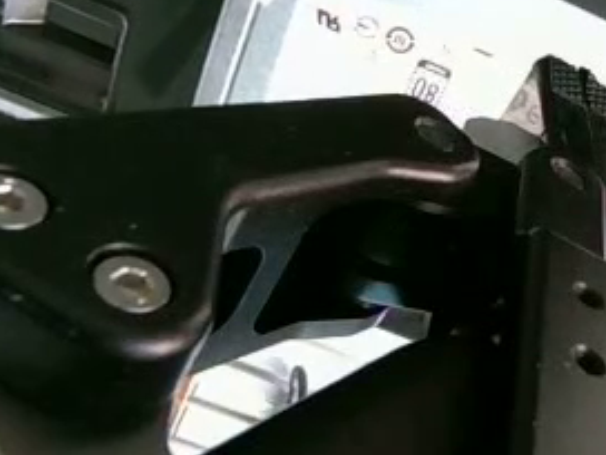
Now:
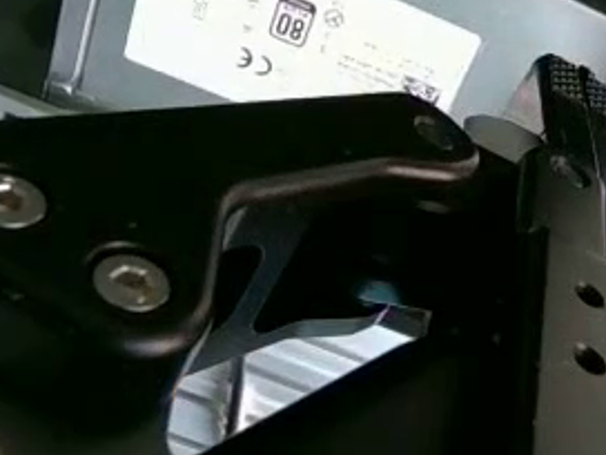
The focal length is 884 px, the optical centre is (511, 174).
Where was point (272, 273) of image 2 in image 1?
on the gripper
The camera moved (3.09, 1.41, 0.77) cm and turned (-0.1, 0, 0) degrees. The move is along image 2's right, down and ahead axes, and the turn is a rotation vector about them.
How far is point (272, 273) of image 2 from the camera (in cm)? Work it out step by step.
Same point in image 1: it moves with the camera, so can't triangulate
Estimated depth ≈ 9.8 cm
